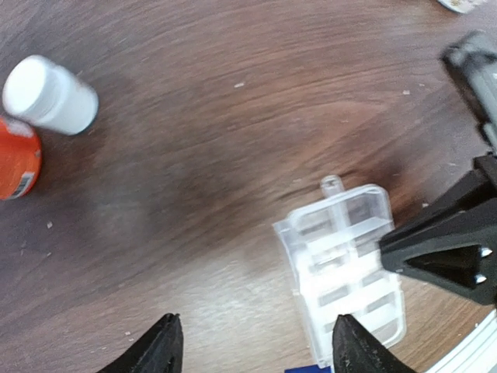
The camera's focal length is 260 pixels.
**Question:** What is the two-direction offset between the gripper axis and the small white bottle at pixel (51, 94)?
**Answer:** Left 4.0 inches, up 3.6 inches.

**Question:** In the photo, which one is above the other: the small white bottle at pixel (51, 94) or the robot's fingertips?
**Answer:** The small white bottle at pixel (51, 94).

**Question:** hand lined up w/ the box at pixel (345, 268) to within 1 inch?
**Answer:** No.

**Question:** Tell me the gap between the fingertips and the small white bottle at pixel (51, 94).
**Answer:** About 5.7 inches.

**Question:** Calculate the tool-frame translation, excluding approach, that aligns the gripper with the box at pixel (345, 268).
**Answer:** Right 2.4 inches, down 1.2 inches.

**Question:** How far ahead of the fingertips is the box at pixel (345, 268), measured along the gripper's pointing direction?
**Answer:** About 2.8 inches.

